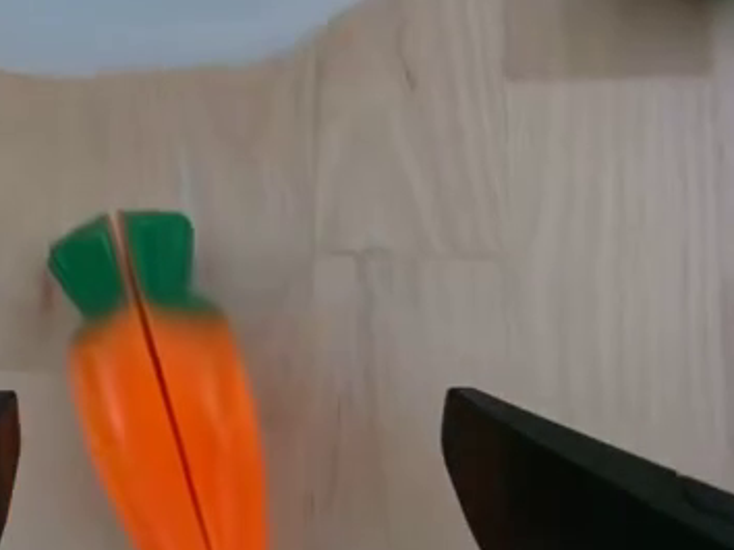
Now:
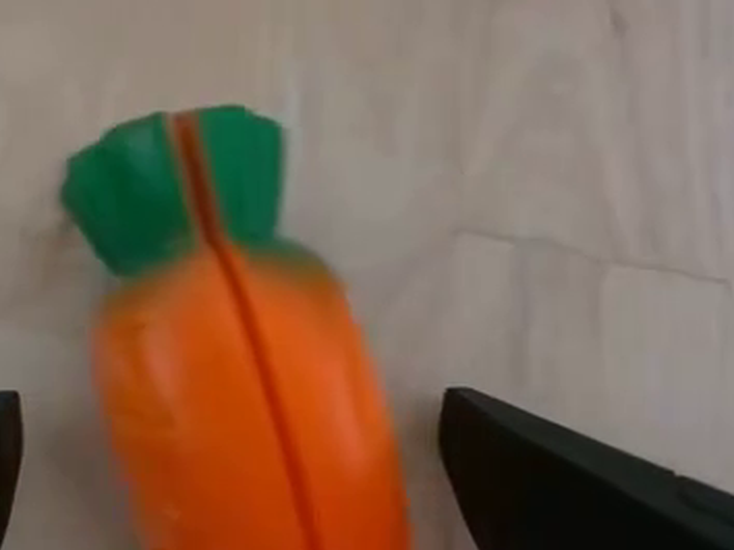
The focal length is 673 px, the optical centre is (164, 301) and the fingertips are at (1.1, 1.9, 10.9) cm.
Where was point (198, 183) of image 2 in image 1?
[128, 264]
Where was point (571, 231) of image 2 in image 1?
[393, 239]
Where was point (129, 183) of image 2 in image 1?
[87, 267]
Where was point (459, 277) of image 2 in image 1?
[319, 285]
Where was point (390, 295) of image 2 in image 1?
[274, 306]
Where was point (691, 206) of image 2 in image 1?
[474, 207]
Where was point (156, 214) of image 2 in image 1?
[104, 286]
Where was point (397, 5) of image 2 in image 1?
[251, 94]
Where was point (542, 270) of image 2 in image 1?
[377, 272]
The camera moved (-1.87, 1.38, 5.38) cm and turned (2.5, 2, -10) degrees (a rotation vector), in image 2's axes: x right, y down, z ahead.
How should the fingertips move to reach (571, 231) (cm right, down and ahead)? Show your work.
In image 1: (393, 239)
Lens distortion: small
Corrected for the turn = (393, 239) rotated by (-2.5, -2, 10) degrees = (371, 307)
Parallax in x = 371 - 571 = -200 px
Pixels from centre = 371 - 164 = 207 px
Depth = (focal length * move right - pixels from centre * move ahead) / parallax = (673 * (-1.87) - 207 * 5.38) / (-200) = (-1258.51 - 1113.66) / (-200) = -2372.17 / (-200) = 11.9 cm
Right of the camera = (x - centre x) * depth / focal length = (571 - 164) * 11.9 / 673 = 7.2 cm
Down from the camera = (y - centre y) * depth / focal length = (231 - 301) * 11.9 / 673 = -1.2 cm
From the fingertips = (right, down, depth) - fingertips = (7.2, -1.2, 11.9) - (1.1, 1.9, 10.9) = (6.1, -3.1, 1.0) cm
Is that point where the fingertips would close? no
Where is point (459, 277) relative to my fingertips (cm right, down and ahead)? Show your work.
In image 1: (319, 285)
Lens distortion: small
Corrected for the turn = (319, 285) rotated by (-2.5, -2, 10) degrees = (293, 339)
Parallax in x = 293 - 459 = -166 px
Pixels from centre = 293 - 164 = 129 px
Depth = (focal length * move right - pixels from centre * move ahead) / parallax = (673 * (-1.87) - 129 * 5.38) / (-166) = (-1258.51 - 694.02) / (-166) = -1952.53 / (-166) = 11.8 cm
Right of the camera = (x - centre x) * depth / focal length = (459 - 164) * 11.8 / 673 = 5.2 cm
Down from the camera = (y - centre y) * depth / focal length = (277 - 301) * 11.8 / 673 = -0.4 cm
From the fingertips = (right, down, depth) - fingertips = (5.2, -0.4, 11.8) - (1.1, 1.9, 10.9) = (4.1, -2.3, 0.9) cm
Is that point where the fingertips would close? no
